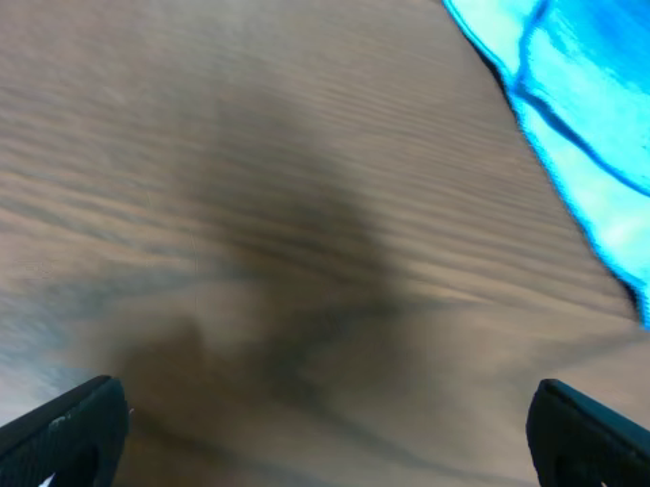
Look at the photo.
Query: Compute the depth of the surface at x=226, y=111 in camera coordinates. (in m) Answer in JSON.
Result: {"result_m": 0.199}
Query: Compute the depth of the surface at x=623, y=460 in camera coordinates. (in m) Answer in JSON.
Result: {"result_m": 0.066}
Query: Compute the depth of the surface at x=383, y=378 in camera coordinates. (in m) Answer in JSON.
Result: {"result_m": 0.180}
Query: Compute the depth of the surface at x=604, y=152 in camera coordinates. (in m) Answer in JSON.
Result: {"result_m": 0.258}
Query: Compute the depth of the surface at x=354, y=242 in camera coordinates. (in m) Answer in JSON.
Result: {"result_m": 0.196}
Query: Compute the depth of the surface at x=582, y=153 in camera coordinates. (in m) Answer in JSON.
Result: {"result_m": 0.258}
